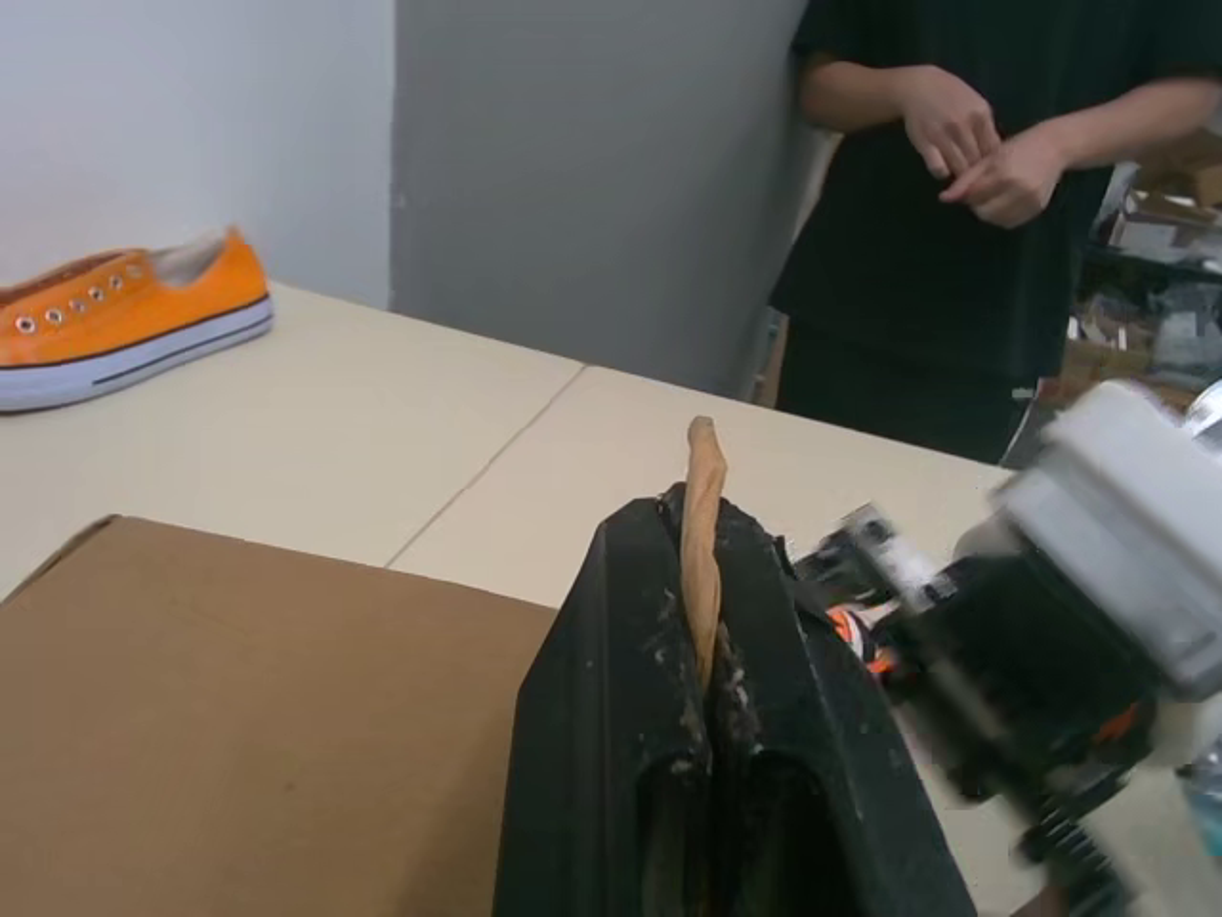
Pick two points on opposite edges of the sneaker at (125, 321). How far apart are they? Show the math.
Real size ≈ 8.7 cm
Endpoints: (105, 254), (143, 378)
Apparent size = sqrt((143 - 105)^2 + (378 - 254)^2) = 130 px
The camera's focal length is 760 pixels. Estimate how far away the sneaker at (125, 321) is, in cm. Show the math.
Depth = focal length * real size / apparent size = 760 * 8.7 / 130 = 50.9 cm
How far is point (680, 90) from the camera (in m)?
0.862
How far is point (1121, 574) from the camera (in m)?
0.113
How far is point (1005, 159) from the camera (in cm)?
72.9
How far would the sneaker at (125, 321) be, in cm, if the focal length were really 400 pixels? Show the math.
Depth = focal length * real size / apparent size = 400 * 8.7 / 130 = 26.8 cm
